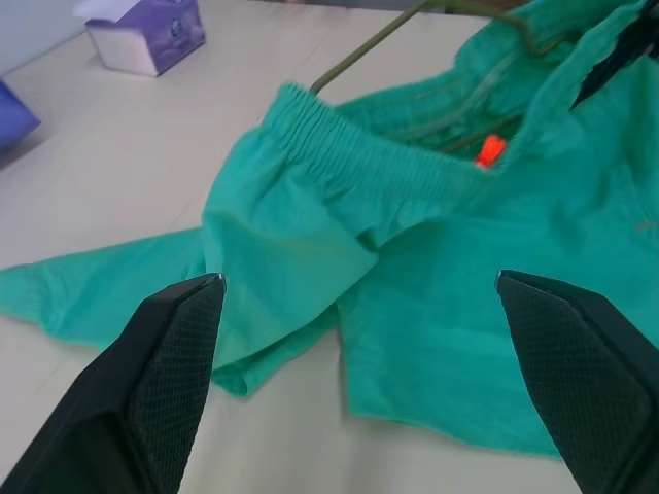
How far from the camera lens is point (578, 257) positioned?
276 millimetres

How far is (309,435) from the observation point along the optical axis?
0.671 feet

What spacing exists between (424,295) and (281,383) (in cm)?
10.2

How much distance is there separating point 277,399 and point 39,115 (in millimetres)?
435

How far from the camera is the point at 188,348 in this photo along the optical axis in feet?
0.257

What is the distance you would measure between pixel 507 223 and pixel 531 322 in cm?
22.3

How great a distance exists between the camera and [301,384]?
0.222 metres

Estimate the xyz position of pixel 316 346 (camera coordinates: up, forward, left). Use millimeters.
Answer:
(-57, 236, 7)

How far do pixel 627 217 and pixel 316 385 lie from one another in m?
0.260

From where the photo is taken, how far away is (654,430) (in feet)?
0.186

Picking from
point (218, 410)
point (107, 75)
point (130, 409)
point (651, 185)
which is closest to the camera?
point (130, 409)

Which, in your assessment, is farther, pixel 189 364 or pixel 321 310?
pixel 321 310

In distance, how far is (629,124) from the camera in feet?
1.039

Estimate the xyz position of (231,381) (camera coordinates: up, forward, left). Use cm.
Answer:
(-7.2, 21.9, 5.3)

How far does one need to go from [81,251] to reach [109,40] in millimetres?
325

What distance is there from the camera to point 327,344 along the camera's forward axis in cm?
23.7

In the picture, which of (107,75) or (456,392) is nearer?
(456,392)

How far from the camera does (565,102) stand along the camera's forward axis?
220 mm

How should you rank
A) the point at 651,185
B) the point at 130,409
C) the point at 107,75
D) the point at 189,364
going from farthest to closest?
the point at 107,75 > the point at 651,185 > the point at 189,364 > the point at 130,409

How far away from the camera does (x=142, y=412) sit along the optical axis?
0.197 feet

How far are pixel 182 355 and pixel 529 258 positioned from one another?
25.4 centimetres

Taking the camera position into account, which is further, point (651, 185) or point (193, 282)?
point (651, 185)

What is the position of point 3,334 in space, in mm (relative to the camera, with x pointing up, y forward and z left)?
(-55, 256, 208)
